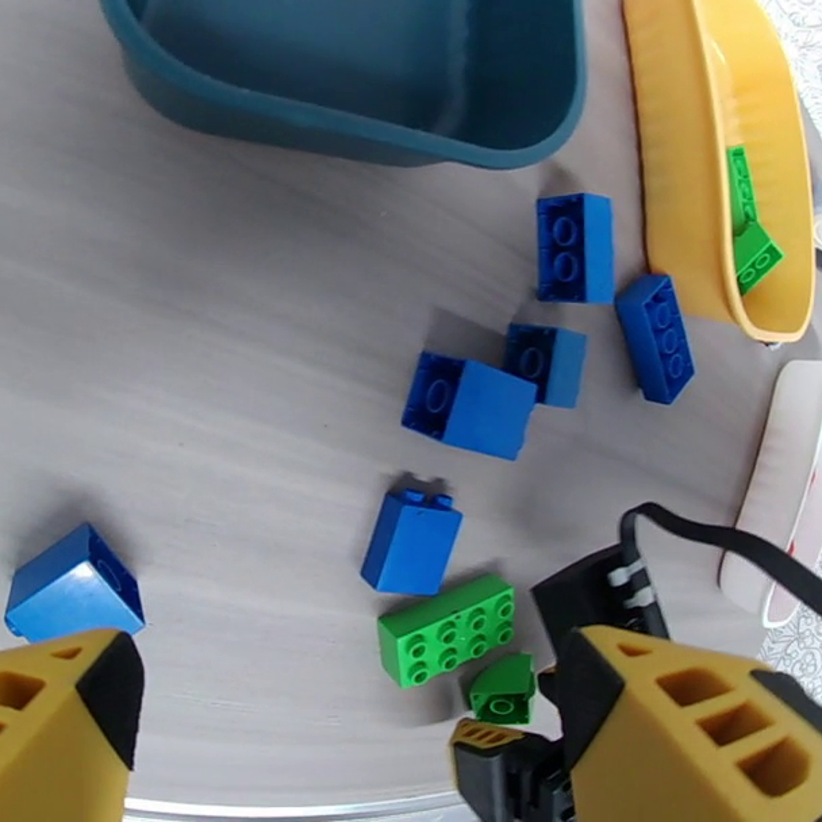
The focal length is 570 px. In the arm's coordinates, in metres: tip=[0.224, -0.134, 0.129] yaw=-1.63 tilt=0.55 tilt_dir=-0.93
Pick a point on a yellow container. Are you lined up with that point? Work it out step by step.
Yellow container: pixel (706, 164)
Spot straight below the gripper: (190, 494)
Error right in the picture: about 0.230 m
Error up in the picture: about 0.151 m
Picture right, in the arm's axes = (cos(yaw), sin(yaw)) = (cos(-1.63), sin(-1.63)) = (-0.059, -0.998)
Picture up, in the arm's axes = (-sin(yaw), cos(yaw)) = (0.998, -0.059)
Move = error right * picture right + error up * picture up = 0.230 * (-0.059, -0.998) + 0.151 * (0.998, -0.059) = (0.137, -0.238) m
New position = tip + move = (0.224, -0.134) + (0.137, -0.238) = (0.361, -0.372) m
Length of the move = sqrt(0.137^2 + (-0.238)^2) = 0.275 m
Lined up (within 0.02 m)? 0.275 >= 0.02, so no
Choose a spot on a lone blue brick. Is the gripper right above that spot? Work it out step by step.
Lone blue brick: pixel (73, 584)
Spot straight below the gripper: (190, 494)
Error right in the picture: about -0.046 m
Error up in the picture: about -0.018 m
Picture right, in the arm's axes = (cos(yaw), sin(yaw)) = (cos(-1.63), sin(-1.63)) = (-0.059, -0.998)
Picture up, in the arm's axes = (-sin(yaw), cos(yaw)) = (0.998, -0.059)
Move = error right * picture right + error up * picture up = -0.046 * (-0.059, -0.998) + (-0.018) * (0.998, -0.059) = (-0.015, 0.047) m
New position = tip + move = (0.224, -0.134) + (-0.015, 0.047) = (0.209, -0.087) m
Length of the move = sqrt((-0.015)^2 + 0.047^2) = 0.049 m
Lined up (within 0.02 m)? 0.049 >= 0.02, so no
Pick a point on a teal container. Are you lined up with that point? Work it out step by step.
Teal container: pixel (356, 66)
Spot straight below the gripper: (190, 494)
Error right in the picture: about 0.062 m
Error up in the picture: about 0.166 m
Picture right, in the arm's axes = (cos(yaw), sin(yaw)) = (cos(-1.63), sin(-1.63)) = (-0.059, -0.998)
Picture up, in the arm's axes = (-sin(yaw), cos(yaw)) = (0.998, -0.059)
Move = error right * picture right + error up * picture up = 0.062 * (-0.059, -0.998) + 0.166 * (0.998, -0.059) = (0.162, -0.072) m
New position = tip + move = (0.224, -0.134) + (0.162, -0.072) = (0.386, -0.206) m
Length of the move = sqrt(0.162^2 + (-0.072)^2) = 0.177 m
Lined up (within 0.02 m)? 0.177 >= 0.02, so no
